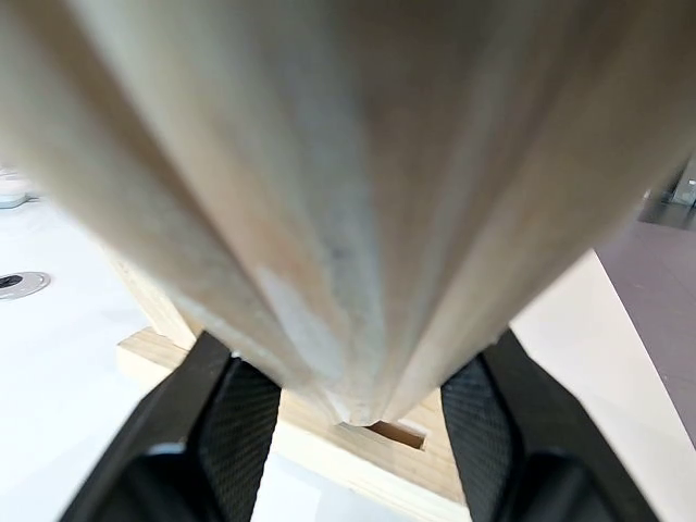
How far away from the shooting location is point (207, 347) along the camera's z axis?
67mm

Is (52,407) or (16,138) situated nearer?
(16,138)

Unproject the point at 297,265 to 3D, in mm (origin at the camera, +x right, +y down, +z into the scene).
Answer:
(-9, -3, 50)

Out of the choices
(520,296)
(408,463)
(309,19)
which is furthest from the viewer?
(408,463)

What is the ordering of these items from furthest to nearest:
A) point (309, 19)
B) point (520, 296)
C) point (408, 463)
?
point (408, 463)
point (520, 296)
point (309, 19)

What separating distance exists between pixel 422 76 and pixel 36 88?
43mm

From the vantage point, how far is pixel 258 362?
6.8 centimetres

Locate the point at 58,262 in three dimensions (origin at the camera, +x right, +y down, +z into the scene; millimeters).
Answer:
(-305, -23, 339)

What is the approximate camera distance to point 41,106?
37mm

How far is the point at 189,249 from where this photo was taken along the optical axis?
4.8 centimetres

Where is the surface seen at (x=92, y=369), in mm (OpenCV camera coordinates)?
(-176, 56, 222)

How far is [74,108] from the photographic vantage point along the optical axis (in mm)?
37

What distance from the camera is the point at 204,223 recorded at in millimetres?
45

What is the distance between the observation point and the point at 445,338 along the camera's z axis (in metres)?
0.064

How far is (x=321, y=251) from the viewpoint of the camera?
47mm

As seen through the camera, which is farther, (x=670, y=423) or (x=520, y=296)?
(x=670, y=423)

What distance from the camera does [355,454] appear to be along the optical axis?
136mm

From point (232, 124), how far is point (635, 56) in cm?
4.4

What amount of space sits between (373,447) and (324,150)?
0.129 metres

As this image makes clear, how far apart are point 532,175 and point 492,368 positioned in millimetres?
36

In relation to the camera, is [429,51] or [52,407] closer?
[429,51]

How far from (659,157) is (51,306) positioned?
1.233 ft
